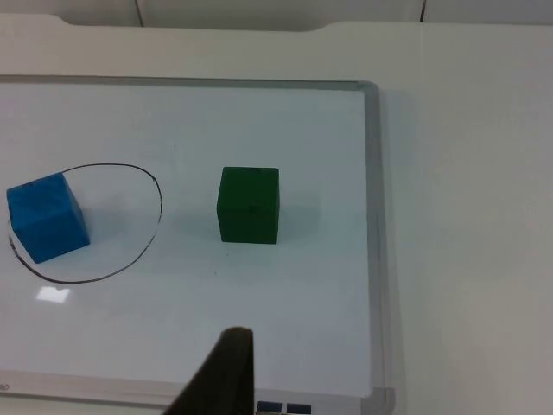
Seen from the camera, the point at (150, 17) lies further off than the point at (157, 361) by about thirty-five centimetres.
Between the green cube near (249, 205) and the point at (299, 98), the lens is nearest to the green cube near (249, 205).
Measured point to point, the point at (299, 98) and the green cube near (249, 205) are twenty-two centimetres apart.
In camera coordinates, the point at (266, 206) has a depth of forty-two centimetres.
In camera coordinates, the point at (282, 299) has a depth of forty-three centimetres.
